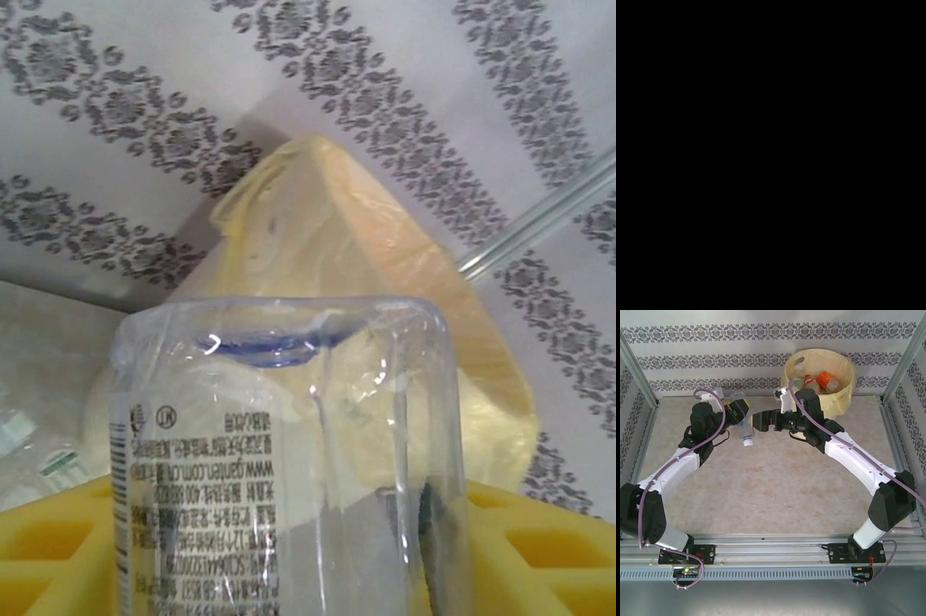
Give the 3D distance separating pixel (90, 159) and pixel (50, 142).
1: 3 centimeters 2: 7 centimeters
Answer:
1
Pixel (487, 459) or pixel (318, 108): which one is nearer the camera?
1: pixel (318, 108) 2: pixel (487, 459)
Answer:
2
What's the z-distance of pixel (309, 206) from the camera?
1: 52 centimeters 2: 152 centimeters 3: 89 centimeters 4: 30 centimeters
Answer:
4
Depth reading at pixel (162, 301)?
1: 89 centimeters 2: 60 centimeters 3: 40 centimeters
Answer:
2
